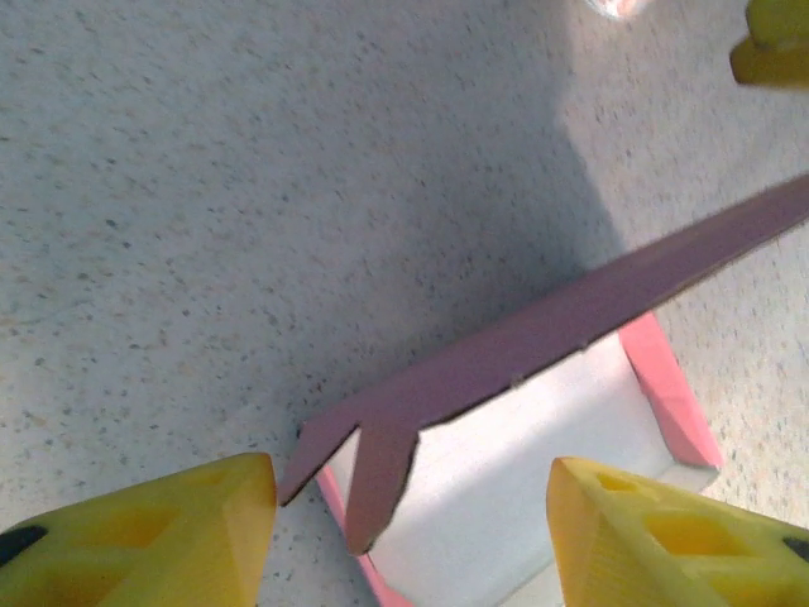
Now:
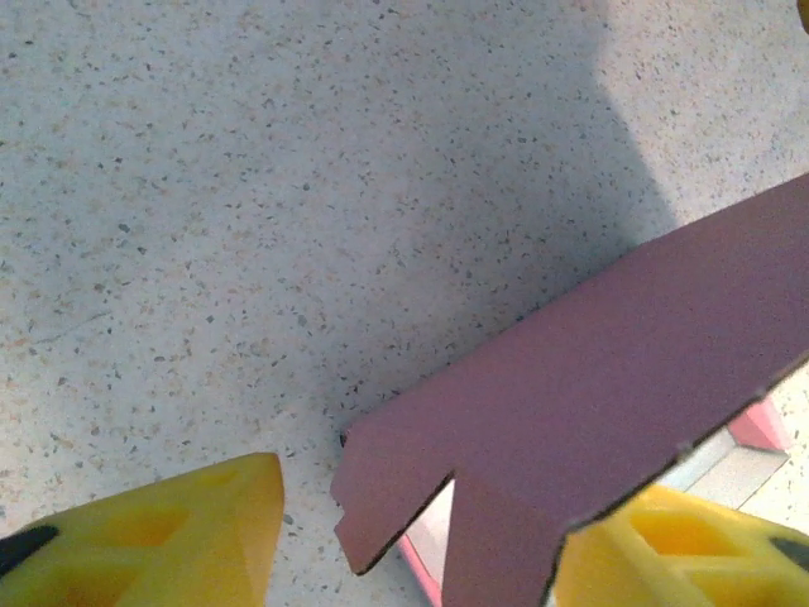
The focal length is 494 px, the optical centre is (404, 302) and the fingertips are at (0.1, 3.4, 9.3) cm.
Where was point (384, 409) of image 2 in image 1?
[340, 403]
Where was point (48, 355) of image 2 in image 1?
[28, 337]
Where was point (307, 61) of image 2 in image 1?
[294, 85]
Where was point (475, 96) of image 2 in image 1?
[447, 127]
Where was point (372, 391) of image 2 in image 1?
[334, 390]
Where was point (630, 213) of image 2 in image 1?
[585, 241]
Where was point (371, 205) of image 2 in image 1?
[344, 218]
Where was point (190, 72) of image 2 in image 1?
[184, 87]
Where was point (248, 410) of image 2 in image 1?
[215, 400]
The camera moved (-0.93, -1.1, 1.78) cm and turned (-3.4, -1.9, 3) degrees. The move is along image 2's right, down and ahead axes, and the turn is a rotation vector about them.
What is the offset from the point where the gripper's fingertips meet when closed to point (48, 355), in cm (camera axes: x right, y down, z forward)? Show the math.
In image 1: (28, 337)
Lens distortion: small
Corrected for the turn = (28, 337) rotated by (3.4, 1.9, -3) degrees = (56, 326)
Shift in y = 326 − 355 = -29 px
Pixels from centre = 326 − 302 = 24 px
Depth = (focal length × move down − pixels from centre × move ahead) ÷ shift = (494 × (-1.1) − 24 × 1.78) ÷ (-29) = (-543.4 − 42.72) ÷ (-29) = -586.12 ÷ (-29) = 20.2 cm
Right of the camera ≈ -14.8 cm
Down from the camera ≈ 2.2 cm
From the fingertips = (right, down, depth) − fingertips = (-14.8, 2.2, 20.2) − (0.1, 3.4, 9.3) = (-14.9, -1.2, 10.9) cm
Between the fingers? no
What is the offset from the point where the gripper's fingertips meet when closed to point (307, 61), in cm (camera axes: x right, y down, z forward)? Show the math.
In image 1: (294, 85)
Lens distortion: small
Corrected for the turn = (294, 85) rotated by (3.4, 1.9, -3) degrees = (296, 57)
Shift in x = 296 − 307 = -11 px
Pixels from centre = 296 − 404 = -108 px
Depth = (focal length × move right − pixels from centre × move ahead) ÷ shift = (494 × (-0.93) − (-108) × 1.78) ÷ (-11) = (-459.42 − (-192.24)) ÷ (-11) = -267.18 ÷ (-11) = 24.3 cm
Right of the camera = (x − centre x) × depth ÷ focal length = (307 − 404) × 24.3 ÷ 494 = -4.8 cm
Down from the camera = (y − centre y) × depth ÷ focal length = (61 − 302) × 24.3 ÷ 494 = -11.9 cm
From the fingertips = (right, down, depth) − fingertips = (-4.8, -11.9, 24.3) − (0.1, 3.4, 9.3) = (-4.9, -15.3, 15.0) cm
Between the fingers? no
